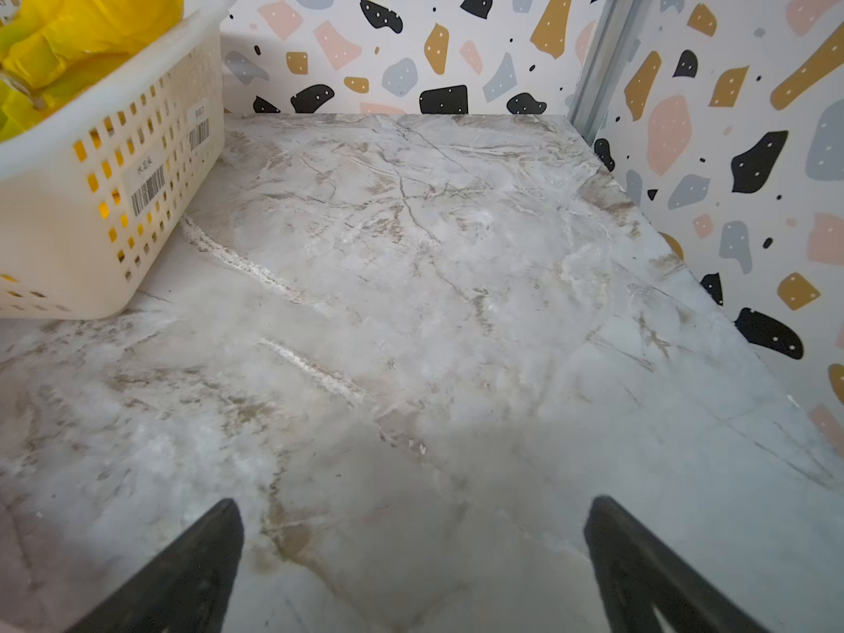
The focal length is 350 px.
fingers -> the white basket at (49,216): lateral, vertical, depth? 15.1 centimetres left, 5.7 centimetres up and 8.2 centimetres forward in the hand's frame.
